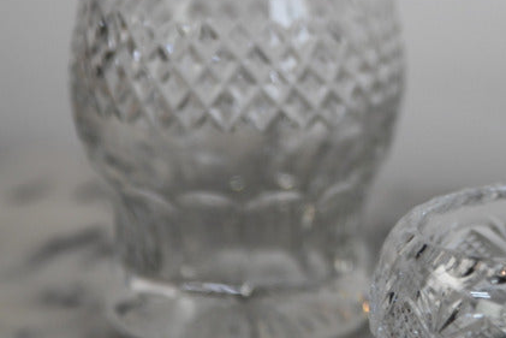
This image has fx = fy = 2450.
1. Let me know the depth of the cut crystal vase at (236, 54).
approx. 0.857m
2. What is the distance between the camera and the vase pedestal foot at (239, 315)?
approx. 0.874m
